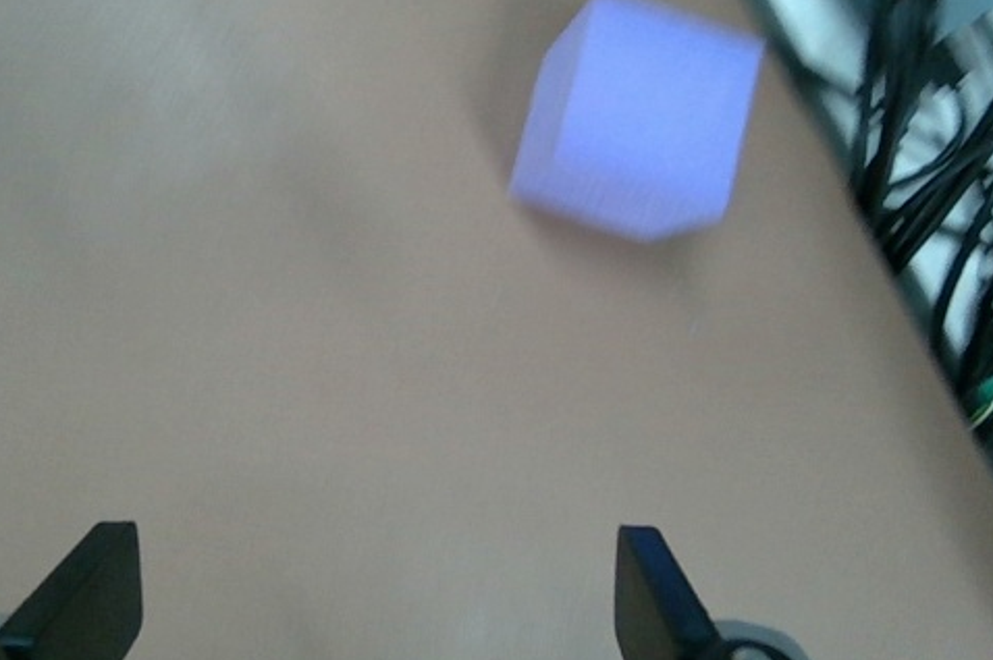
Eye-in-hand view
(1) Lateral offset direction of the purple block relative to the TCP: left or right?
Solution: Right
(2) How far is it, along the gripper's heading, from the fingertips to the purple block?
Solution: ~0.107 m
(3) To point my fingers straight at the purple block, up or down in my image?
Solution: Up
